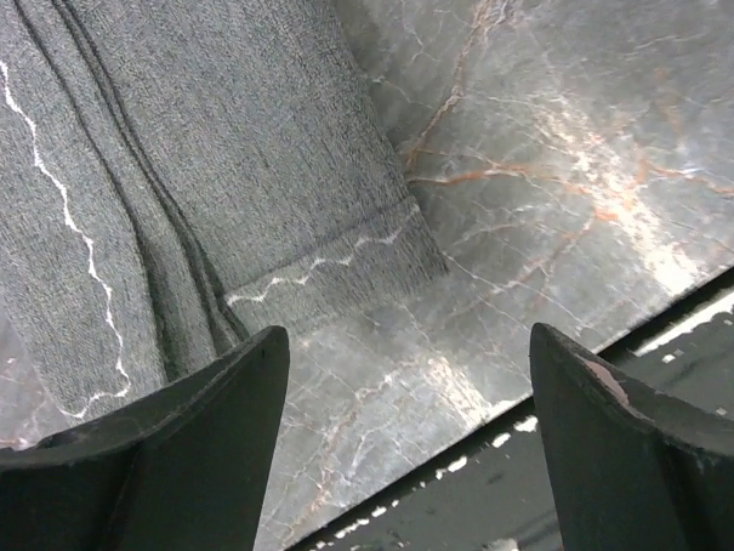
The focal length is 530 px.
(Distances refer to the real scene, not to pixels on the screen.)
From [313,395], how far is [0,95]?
0.158m

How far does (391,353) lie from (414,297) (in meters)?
0.025

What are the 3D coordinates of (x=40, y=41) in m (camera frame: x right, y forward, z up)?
(-0.114, 0.193, 0.082)

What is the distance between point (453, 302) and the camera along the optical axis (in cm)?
19.6

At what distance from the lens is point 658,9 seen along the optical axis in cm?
16.0

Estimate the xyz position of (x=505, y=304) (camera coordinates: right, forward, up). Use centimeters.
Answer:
(5.2, 19.2, -1.1)

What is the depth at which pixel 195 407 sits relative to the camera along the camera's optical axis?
93mm

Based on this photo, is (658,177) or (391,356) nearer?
(658,177)

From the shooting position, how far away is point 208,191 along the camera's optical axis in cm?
20.0

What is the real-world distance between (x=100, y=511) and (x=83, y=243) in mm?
164

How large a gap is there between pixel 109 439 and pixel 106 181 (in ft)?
0.469

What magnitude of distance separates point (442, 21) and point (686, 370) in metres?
0.153

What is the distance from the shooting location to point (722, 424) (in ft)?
0.256

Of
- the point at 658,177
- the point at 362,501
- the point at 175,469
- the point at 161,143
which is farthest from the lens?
the point at 362,501

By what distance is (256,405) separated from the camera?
12.1 centimetres

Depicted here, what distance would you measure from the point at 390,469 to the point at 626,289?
11.8 cm

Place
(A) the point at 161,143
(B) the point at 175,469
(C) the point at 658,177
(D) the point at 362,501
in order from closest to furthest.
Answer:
1. (B) the point at 175,469
2. (C) the point at 658,177
3. (A) the point at 161,143
4. (D) the point at 362,501

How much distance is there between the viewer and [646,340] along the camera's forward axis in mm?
185

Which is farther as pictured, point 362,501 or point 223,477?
point 362,501

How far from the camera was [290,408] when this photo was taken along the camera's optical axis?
0.719 ft

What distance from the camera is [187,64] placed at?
19.1cm

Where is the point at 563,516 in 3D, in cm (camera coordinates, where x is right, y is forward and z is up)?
(4.4, 11.3, -5.4)
